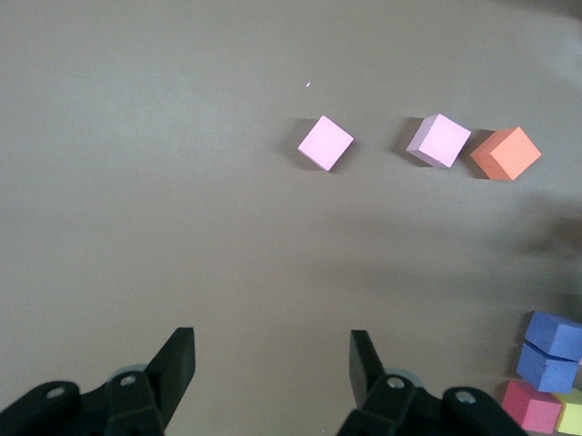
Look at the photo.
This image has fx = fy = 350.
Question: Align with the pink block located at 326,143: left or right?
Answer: Right

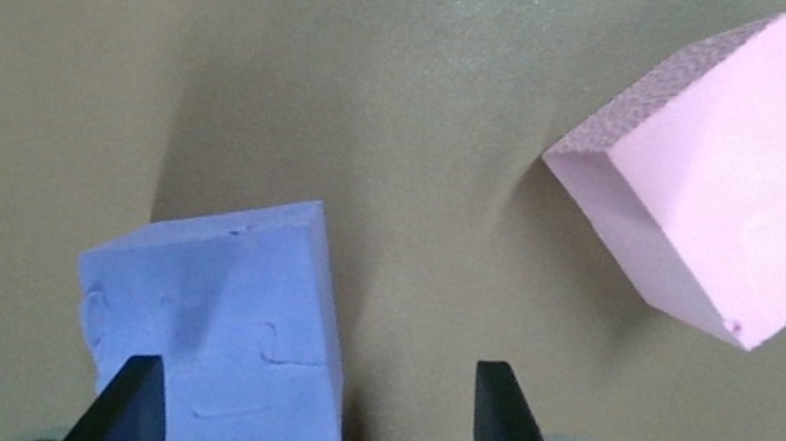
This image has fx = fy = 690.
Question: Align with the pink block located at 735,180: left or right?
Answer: Right

